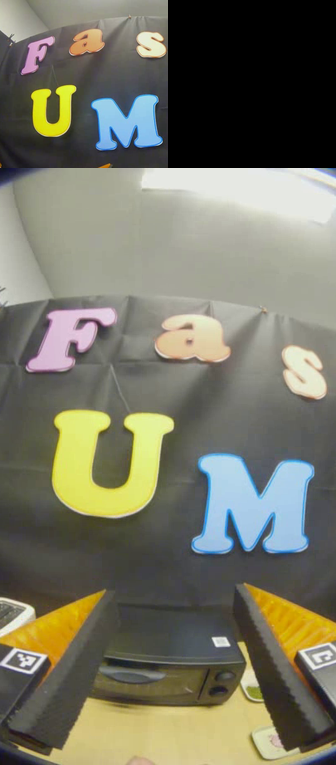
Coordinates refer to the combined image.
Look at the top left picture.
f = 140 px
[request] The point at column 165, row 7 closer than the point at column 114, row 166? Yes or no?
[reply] No
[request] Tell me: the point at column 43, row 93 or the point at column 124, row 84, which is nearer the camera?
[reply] The point at column 124, row 84
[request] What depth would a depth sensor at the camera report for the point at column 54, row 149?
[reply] 705 millimeters
